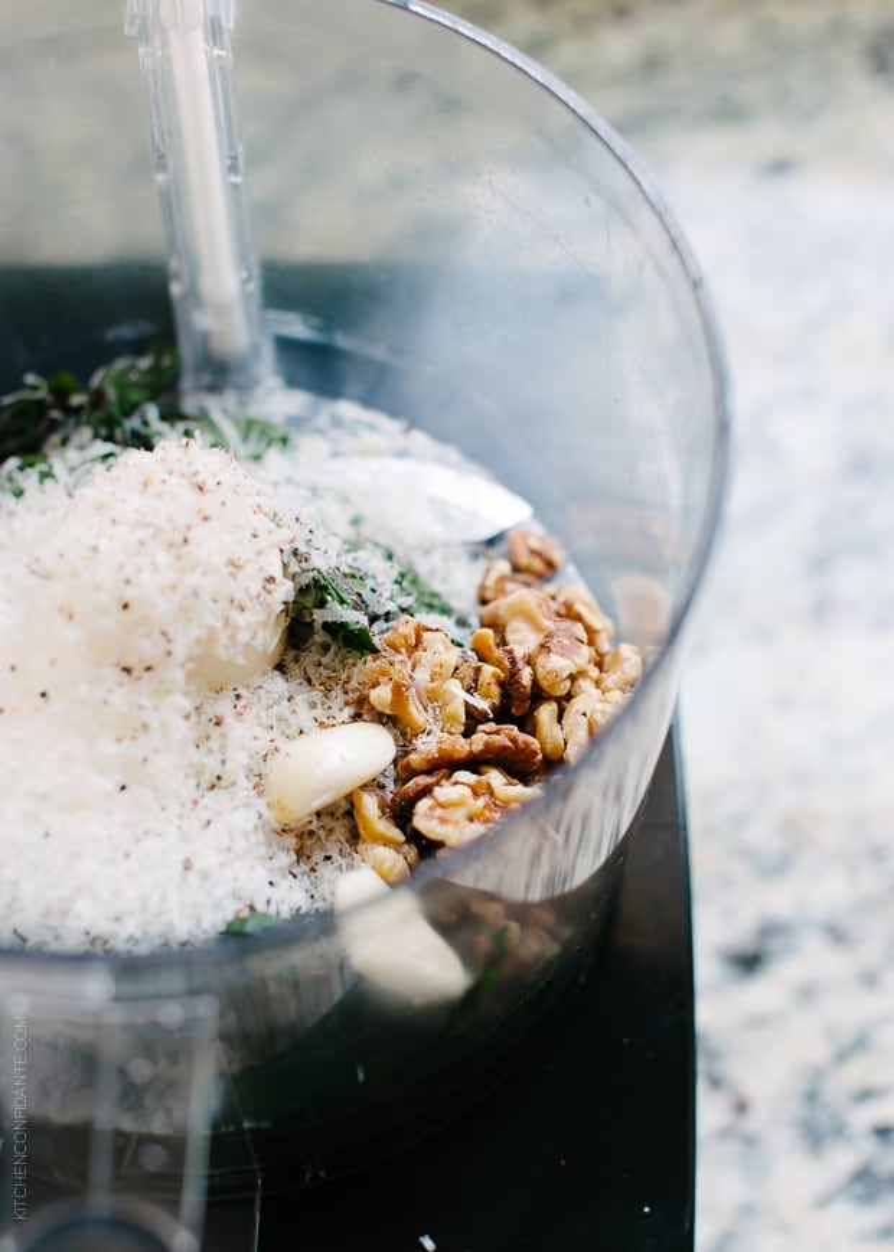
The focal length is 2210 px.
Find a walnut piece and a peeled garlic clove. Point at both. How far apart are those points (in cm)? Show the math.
Walnut piece: pixel (476, 752), depth ~ 42.2 cm
Peeled garlic clove: pixel (395, 941), depth ~ 36.4 cm
Gap across the image ~ 3.1 cm
Depth gap = 42.2 - 36.4 = 5.8 cm
Total distance = sqrt(gap across the image**2 + depth gap**2) = sqrt(3.1**2 + 5.8**2) = 6.6 cm
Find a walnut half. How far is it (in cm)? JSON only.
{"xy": [467, 805], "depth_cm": 41.1}
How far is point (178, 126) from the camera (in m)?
0.477
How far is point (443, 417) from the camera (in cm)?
52.4
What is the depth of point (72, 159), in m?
0.512
